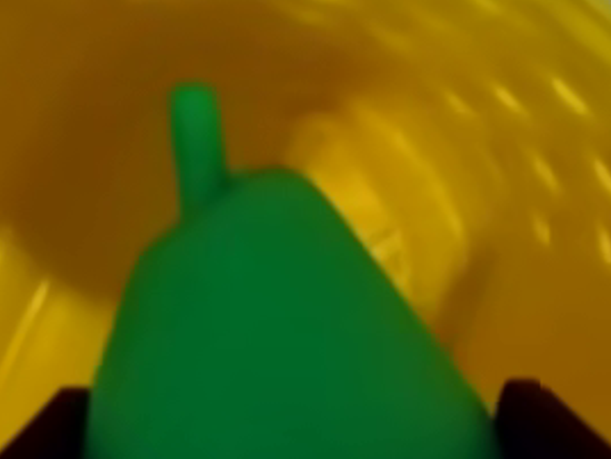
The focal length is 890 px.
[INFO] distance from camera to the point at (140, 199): 20.8 centimeters
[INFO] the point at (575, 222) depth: 19.0 centimeters
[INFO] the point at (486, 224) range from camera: 21.3 centimeters
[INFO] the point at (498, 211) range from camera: 20.9 centimeters
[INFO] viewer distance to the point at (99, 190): 20.3 centimeters
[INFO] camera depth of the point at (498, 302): 21.4 centimeters
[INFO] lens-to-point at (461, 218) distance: 21.5 centimeters
